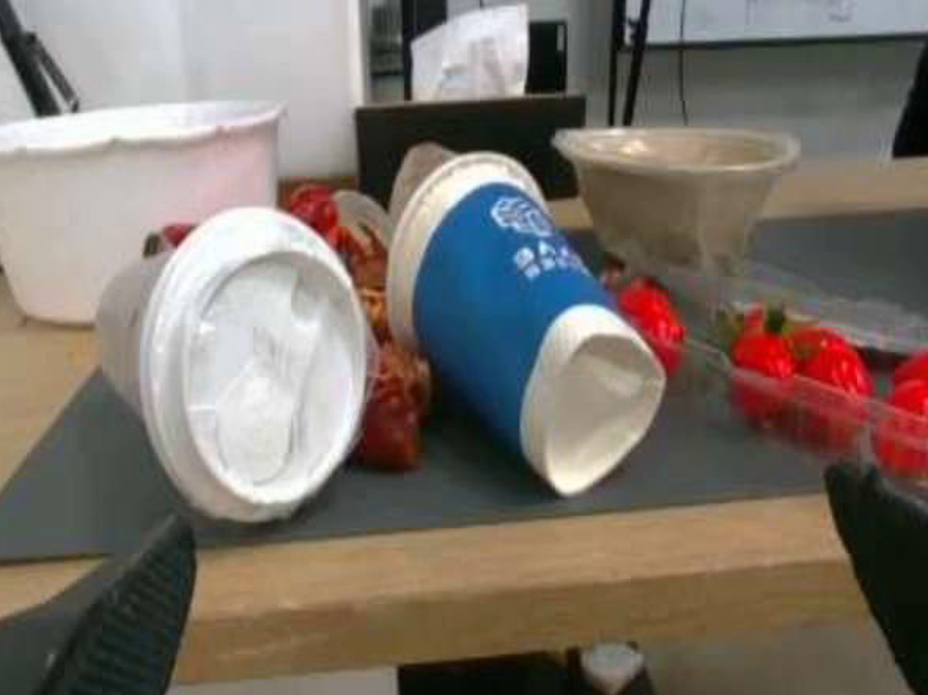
Q1. How wide is the white cup @ (230, 335) where the fingers would close on it? I need it in millimeters. Answer in JSON.
A1. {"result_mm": 79}

Q2. Which one is deeper in the image, the white cup @ (230, 335) or the blue paper cup @ (497, 296)? Answer in JSON.
A2. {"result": "blue paper cup"}

Q3. How far are the white cup @ (230, 335) and the blue paper cup @ (497, 296) from each other? I need it in millimeters. Answer in JSON.
A3. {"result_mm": 102}

